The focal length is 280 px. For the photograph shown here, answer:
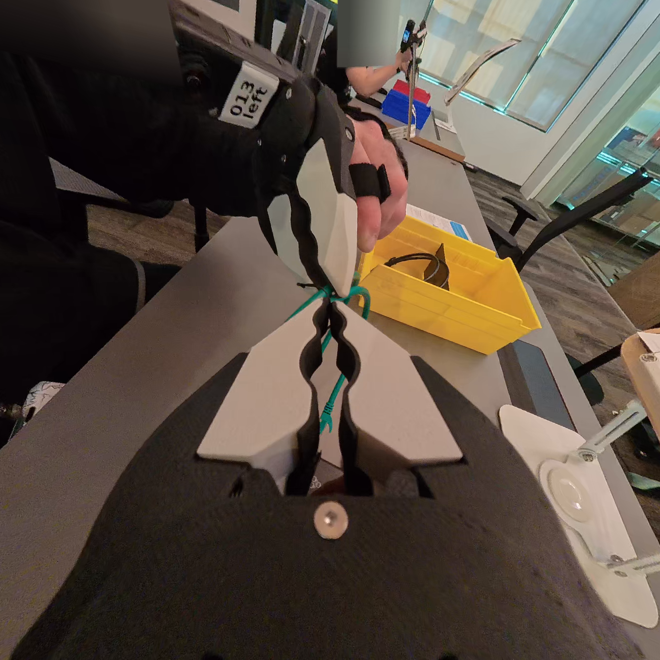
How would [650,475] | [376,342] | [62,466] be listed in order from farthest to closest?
[650,475] > [62,466] > [376,342]

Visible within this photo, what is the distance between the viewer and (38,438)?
250 mm

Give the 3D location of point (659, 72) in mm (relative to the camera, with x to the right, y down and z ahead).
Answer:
(3797, -2962, 3188)

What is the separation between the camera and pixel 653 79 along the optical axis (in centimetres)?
323.2

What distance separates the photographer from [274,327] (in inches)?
16.25

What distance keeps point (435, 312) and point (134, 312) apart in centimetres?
46.1

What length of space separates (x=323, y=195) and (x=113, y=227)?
1.767m

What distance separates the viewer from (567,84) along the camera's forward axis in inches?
144.31

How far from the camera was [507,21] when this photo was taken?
3.387 m

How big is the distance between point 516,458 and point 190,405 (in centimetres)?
8.3

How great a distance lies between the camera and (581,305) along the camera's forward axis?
251.0 cm

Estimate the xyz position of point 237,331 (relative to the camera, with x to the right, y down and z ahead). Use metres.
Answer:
(-0.130, 0.002, 0.388)

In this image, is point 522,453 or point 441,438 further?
point 522,453

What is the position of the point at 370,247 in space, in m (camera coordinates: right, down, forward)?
(0.027, -0.056, 0.188)

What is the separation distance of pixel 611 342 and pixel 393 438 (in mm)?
3113

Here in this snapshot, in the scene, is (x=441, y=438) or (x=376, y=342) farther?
(x=376, y=342)

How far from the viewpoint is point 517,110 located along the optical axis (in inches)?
154.94

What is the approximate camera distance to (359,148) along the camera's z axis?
0.606 ft

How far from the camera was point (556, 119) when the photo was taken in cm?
388.0

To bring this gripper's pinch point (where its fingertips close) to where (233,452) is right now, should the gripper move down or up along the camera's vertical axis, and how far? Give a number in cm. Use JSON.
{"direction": "down", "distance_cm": 4.3}

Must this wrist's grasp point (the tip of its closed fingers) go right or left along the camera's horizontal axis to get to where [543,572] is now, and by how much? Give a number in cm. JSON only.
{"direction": "right", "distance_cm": 3.6}

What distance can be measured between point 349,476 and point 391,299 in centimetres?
27.8

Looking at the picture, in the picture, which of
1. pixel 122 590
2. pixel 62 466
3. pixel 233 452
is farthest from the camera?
pixel 62 466

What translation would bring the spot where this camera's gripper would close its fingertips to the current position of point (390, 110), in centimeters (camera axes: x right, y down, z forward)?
(36.8, -131.6, 152.9)

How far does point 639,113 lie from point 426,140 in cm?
416.5

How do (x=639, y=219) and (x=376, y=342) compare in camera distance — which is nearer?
(x=376, y=342)

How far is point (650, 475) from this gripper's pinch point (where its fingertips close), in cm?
222.6
